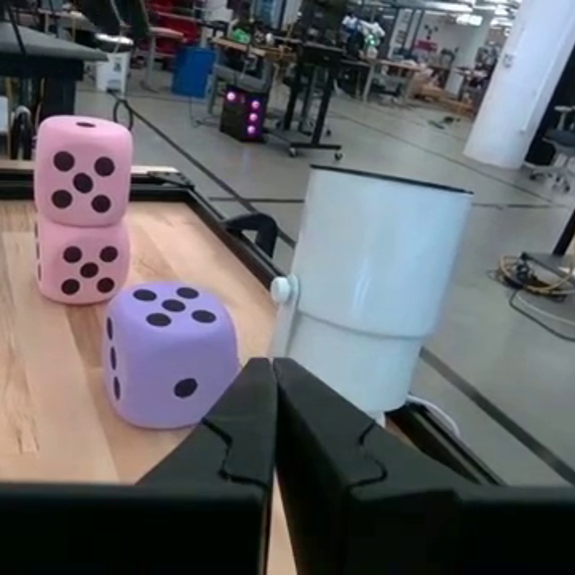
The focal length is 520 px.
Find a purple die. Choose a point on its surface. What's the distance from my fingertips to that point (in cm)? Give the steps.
Where the fingertips would meet: at (273, 377), depth: about 10.9 cm
Purple die: at (170, 358), depth: about 34.0 cm
Forward = object depth - fingertip depth = 34.0 - 10.9 = 23.1 cm
Right of the fingertips: about -4.5 cm
Down from the fingertips: about 2.7 cm
Distance = sqrt(forward^2 + right^2 + down^2) = sqrt(23.1^2 + (-4.5)^2 + 2.7^2) = 23.7 cm
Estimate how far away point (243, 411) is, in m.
0.078
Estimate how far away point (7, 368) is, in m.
0.401
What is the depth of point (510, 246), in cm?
354.8
